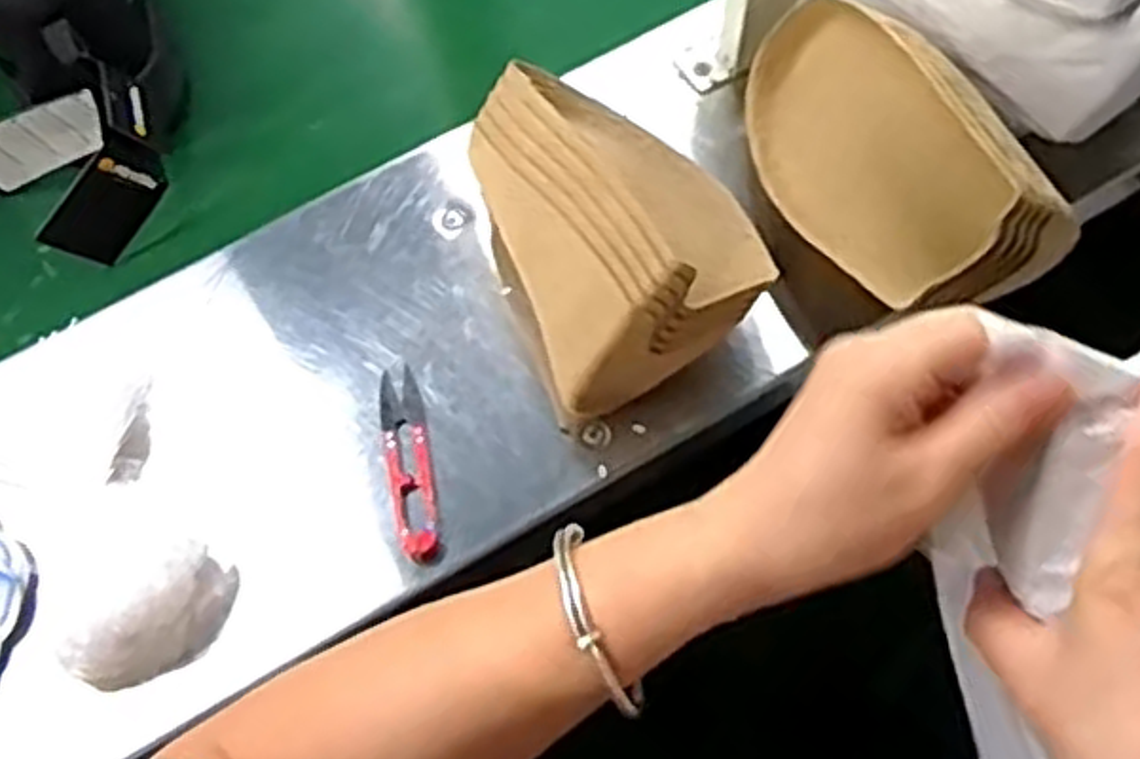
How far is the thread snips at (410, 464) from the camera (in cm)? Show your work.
Edge pixels: (393, 367), (422, 565)
Real size ≈ 10.4 cm
Size in pixels = √((422 − 393)² + (565 − 367)²) = 200 px
Focal length ≈ 1120 px
Distance = focal length × real size ÷ size in pixels = 1120 × 10.4 ÷ 200 = 58.2 cm
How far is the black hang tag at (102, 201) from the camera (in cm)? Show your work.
Edge pixels: (147, 148), (73, 256)
Real size ≈ 7.7 cm
Size in pixels = √((147 − 73)² + (256 − 148)²) = 131 px
Distance = focal length × real size ÷ size in pixels = 1120 × 7.7 ÷ 131 = 65.8 cm
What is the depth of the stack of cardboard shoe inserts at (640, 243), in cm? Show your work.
Edge pixels: (511, 62), (669, 379)
Real size ≈ 18.5 cm
Size in pixels = √((669 − 511)² + (379 − 62)²) = 354 px
Distance = focal length × real size ÷ size in pixels = 1120 × 18.5 ÷ 354 = 58.5 cm
